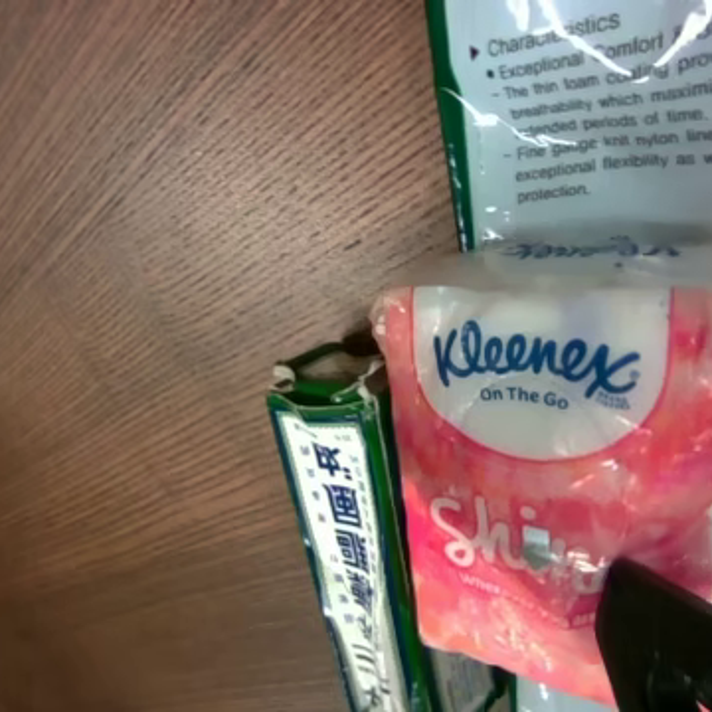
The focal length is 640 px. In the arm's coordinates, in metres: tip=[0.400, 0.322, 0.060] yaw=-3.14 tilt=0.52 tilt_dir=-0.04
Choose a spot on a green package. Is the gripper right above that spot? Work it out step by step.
Green package: pixel (653, 119)
Spot straight below the gripper: (384, 467)
Gap right in the picture: about 0.032 m
Gap up in the picture: about 0.064 m
Picture right, in the arm's axes = (cos(yaw), sin(yaw)) = (cos(-3.14), sin(-3.14)) = (-1.000, -0.002)
Picture up, in the arm's axes = (-sin(yaw), cos(yaw)) = (0.002, -1.000)
Move = gap right * picture right + gap up * picture up = 0.032 * (-1.000, -0.002) + 0.064 * (0.002, -1.000) = (-0.032, -0.064) m
New position = tip + move = (0.400, 0.322) + (-0.032, -0.064) = (0.368, 0.258) m
Length of the move = sqrt((-0.032)^2 + (-0.064)^2) = 0.072 m
Lined up (within 0.02 m)? 0.072 >= 0.02, so no
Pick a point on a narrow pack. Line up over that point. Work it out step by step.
Narrow pack: pixel (343, 534)
Spot straight below the gripper: (384, 467)
Gap right in the picture: about -0.009 m
Gap up in the picture: about -0.021 m
Picture right, in the arm's axes = (cos(yaw), sin(yaw)) = (cos(-3.14), sin(-3.14)) = (-1.000, -0.002)
Picture up, in the arm's axes = (-sin(yaw), cos(yaw)) = (0.002, -1.000)
Move = gap right * picture right + gap up * picture up = -0.009 * (-1.000, -0.002) + (-0.021) * (0.002, -1.000) = (0.009, 0.021) m
New position = tip + move = (0.400, 0.322) + (0.009, 0.021) = (0.409, 0.343) m
Length of the move = sqrt(0.009^2 + 0.021^2) = 0.023 m
Lined up before moving (within 0.02 m)? 0.023 >= 0.02, so no
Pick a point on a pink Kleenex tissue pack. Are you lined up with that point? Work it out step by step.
Pink Kleenex tissue pack: pixel (572, 475)
Spot straight below the gripper: (384, 467)
Gap right in the picture: about 0.033 m
Gap up in the picture: about 0.017 m
Picture right, in the arm's axes = (cos(yaw), sin(yaw)) = (cos(-3.14), sin(-3.14)) = (-1.000, -0.002)
Picture up, in the arm's axes = (-sin(yaw), cos(yaw)) = (0.002, -1.000)
Move = gap right * picture right + gap up * picture up = 0.033 * (-1.000, -0.002) + 0.017 * (0.002, -1.000) = (-0.033, -0.017) m
New position = tip + move = (0.400, 0.322) + (-0.033, -0.017) = (0.367, 0.305) m
Length of the move = sqrt((-0.033)^2 + (-0.017)^2) = 0.037 m
Lined up (within 0.02 m)? 0.037 >= 0.02, so no
